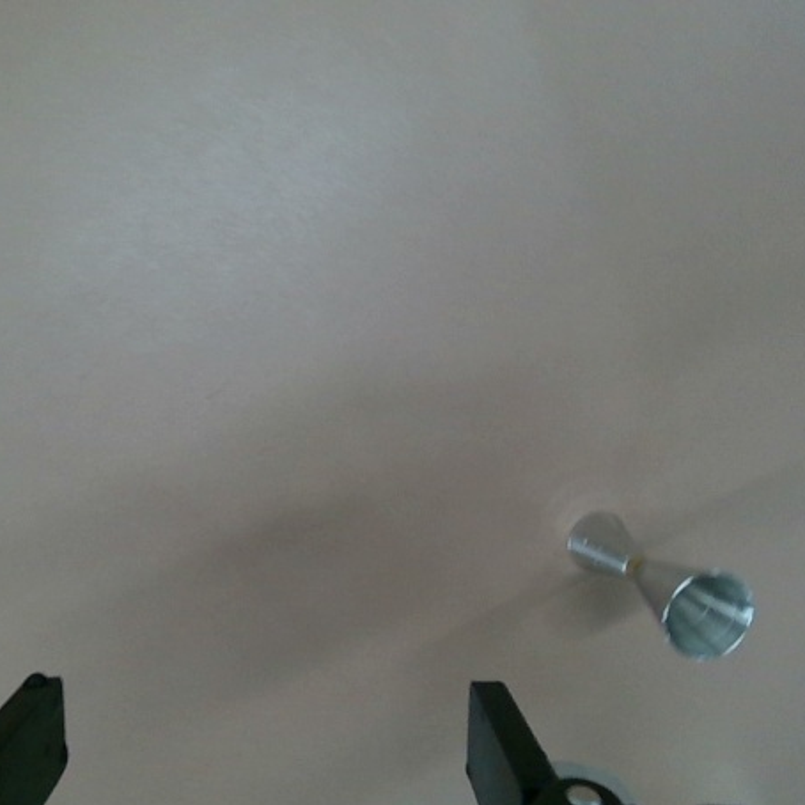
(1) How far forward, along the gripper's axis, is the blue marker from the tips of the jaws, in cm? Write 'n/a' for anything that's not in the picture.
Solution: n/a
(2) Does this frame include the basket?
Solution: no
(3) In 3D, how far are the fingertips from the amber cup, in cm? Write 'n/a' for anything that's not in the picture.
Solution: n/a
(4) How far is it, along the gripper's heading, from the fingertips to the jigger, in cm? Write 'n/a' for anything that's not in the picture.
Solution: The jigger is 18.8 cm ahead.
